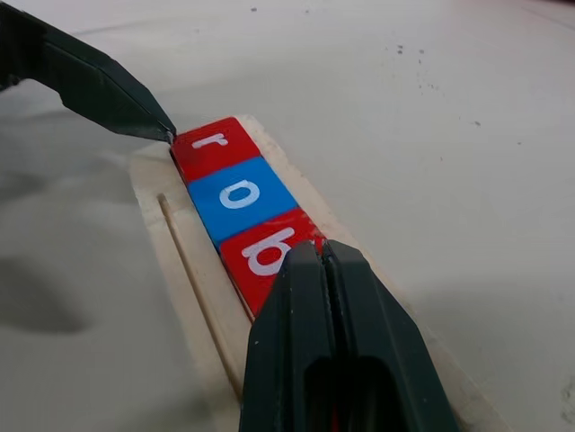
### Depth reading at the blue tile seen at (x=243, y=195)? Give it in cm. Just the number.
12.4

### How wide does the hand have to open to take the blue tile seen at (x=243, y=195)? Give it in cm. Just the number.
3.1

